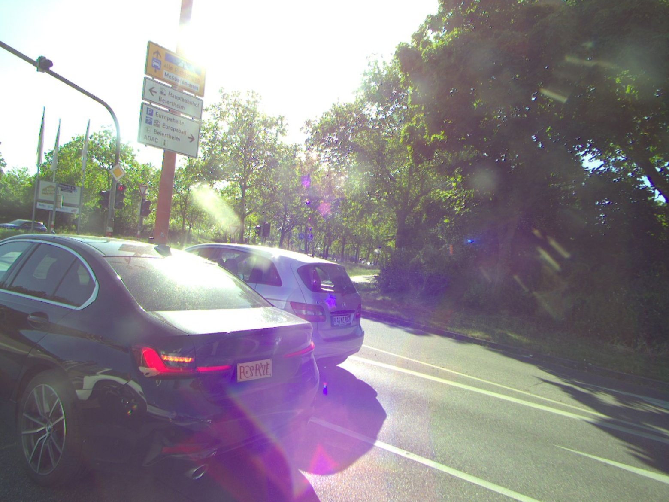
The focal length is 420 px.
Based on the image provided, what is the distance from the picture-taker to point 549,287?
13.5 metres

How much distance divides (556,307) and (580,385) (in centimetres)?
534

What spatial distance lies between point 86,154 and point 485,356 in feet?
117

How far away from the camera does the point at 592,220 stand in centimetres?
1527

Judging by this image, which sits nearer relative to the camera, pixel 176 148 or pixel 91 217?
pixel 176 148

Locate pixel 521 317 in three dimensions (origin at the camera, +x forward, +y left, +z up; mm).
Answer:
(13240, -5690, -1962)

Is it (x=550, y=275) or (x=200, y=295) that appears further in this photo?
(x=550, y=275)

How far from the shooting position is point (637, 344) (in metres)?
11.1

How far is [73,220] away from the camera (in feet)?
222

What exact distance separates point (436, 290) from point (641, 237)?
6895 mm

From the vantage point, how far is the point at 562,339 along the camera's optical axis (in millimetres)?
11664

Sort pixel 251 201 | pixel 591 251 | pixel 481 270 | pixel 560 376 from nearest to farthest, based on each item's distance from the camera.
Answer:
pixel 560 376 → pixel 591 251 → pixel 481 270 → pixel 251 201

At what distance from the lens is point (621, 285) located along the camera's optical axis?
12.3 metres

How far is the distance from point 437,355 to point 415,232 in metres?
25.2

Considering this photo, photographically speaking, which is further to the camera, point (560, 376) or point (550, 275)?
point (550, 275)

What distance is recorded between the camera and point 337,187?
30.1 m

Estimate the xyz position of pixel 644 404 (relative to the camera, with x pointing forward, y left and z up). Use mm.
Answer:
(6986, -4924, -2358)

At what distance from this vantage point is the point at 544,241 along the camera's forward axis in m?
17.4

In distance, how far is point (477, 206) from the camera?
13413 mm

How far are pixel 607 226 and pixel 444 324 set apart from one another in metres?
8.19

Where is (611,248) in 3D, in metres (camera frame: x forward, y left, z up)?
(14.39, -9.02, 0.07)

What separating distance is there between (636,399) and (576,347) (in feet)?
13.3

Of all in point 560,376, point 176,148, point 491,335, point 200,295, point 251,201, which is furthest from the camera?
point 251,201
